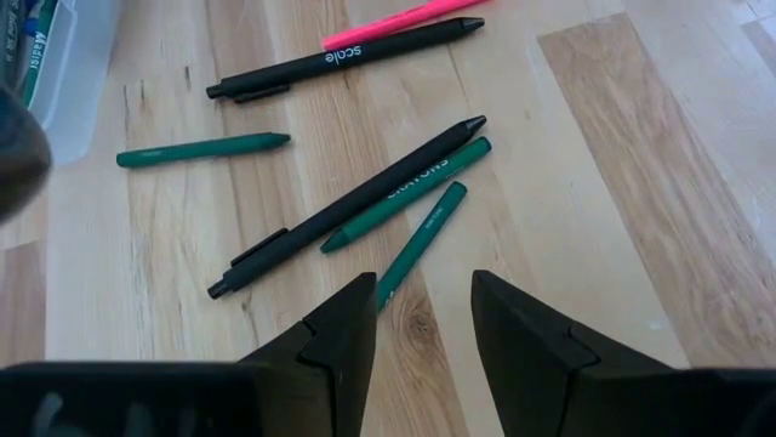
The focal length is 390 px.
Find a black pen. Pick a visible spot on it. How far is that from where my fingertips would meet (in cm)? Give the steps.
Where the fingertips would meet: at (427, 291), depth ≈ 11.0 cm
Black pen: at (251, 85), depth ≈ 19.9 cm
Ahead = object depth - fingertip depth = 19.9 - 11.0 = 8.9 cm
Right of the fingertips ≈ -8.1 cm
Down from the fingertips ≈ -8.8 cm
Total distance = √(ahead² + right² + down²) = √(8.9² + (-8.1)² + (-8.8)²) = 14.9 cm
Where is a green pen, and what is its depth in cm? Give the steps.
Pixel: (260, 141)
Opposite edges: (117, 162), (289, 138)
Apparent size = √((289 - 117)² + (162 - 138)²) = 174 px
True size ≈ 9.0 cm
Distance from the camera = focal length × true size / apparent size = 390 × 9.0 / 174 = 20.2 cm
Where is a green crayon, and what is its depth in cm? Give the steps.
Pixel: (458, 162)
Opposite edges: (323, 250), (489, 141)
Apparent size = √((489 - 323)² + (250 - 141)²) = 199 px
True size ≈ 8.8 cm
Distance from the camera = focal length × true size / apparent size = 390 × 8.8 / 199 = 17.2 cm
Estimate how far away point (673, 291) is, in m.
0.155
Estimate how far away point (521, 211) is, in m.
0.171
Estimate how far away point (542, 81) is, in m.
0.189
